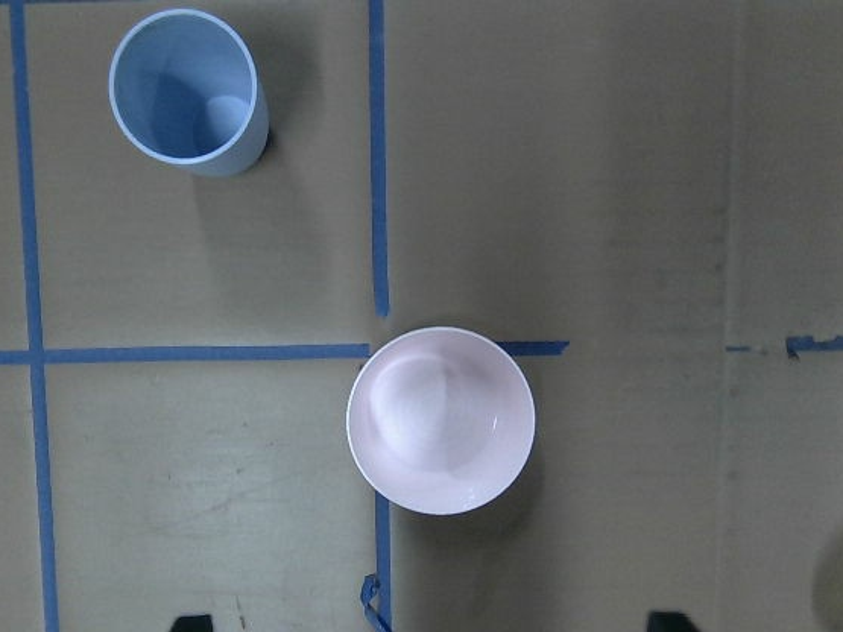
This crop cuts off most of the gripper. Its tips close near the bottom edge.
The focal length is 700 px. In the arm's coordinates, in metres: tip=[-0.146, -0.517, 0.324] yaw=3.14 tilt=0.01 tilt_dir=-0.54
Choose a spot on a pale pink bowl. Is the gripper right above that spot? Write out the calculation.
Pale pink bowl: pixel (439, 421)
Spot straight below the gripper: (403, 405)
Gap right in the picture: about 0.025 m
Gap up in the picture: about -0.012 m
Picture right, in the arm's axes = (cos(yaw), sin(yaw)) = (cos(3.14), sin(3.14)) = (-1.000, 0.002)
Picture up, in the arm's axes = (-sin(yaw), cos(yaw)) = (-0.002, -1.000)
Move = gap right * picture right + gap up * picture up = 0.025 * (-1.000, 0.002) + (-0.012) * (-0.002, -1.000) = (-0.025, 0.012) m
New position = tip + move = (-0.146, -0.517) + (-0.025, 0.012) = (-0.171, -0.505) m
Distance to move = sqrt((-0.025)^2 + 0.012^2) = 0.028 m
Lined up (within 0.02 m)? 0.028 >= 0.02, so no
